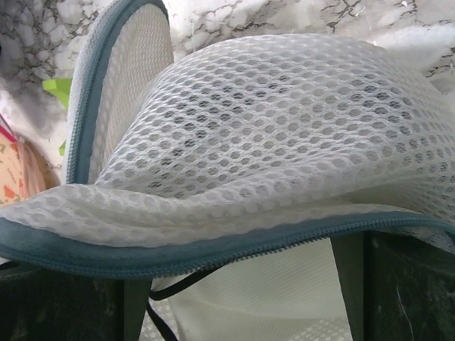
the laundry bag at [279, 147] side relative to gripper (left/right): Right.
